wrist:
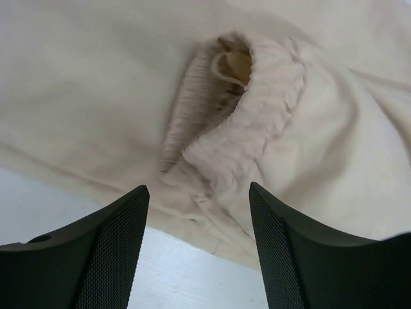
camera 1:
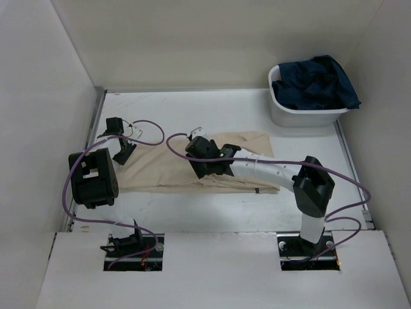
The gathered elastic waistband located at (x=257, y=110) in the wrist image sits 0.16 m from the camera.
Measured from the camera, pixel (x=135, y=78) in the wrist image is 0.19 m away.
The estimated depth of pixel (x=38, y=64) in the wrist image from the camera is 0.19 m.
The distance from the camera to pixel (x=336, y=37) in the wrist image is 0.22 m.
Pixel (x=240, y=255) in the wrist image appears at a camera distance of 0.25 m.
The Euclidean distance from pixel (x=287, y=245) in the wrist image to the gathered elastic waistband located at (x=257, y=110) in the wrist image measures 0.10 m.
